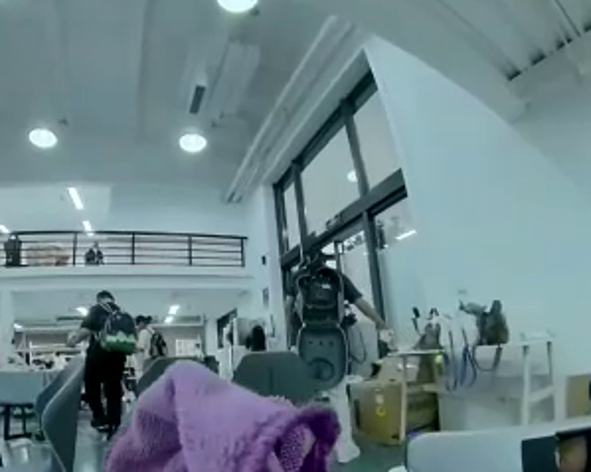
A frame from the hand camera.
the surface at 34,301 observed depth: 4101 millimetres
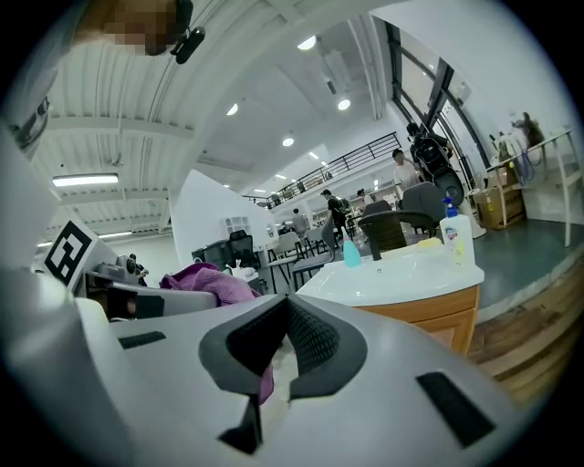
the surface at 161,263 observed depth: 3375 millimetres
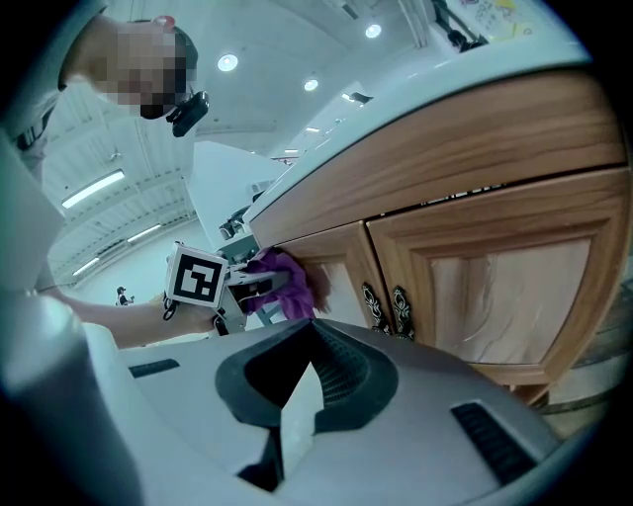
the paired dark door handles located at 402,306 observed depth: 156 millimetres
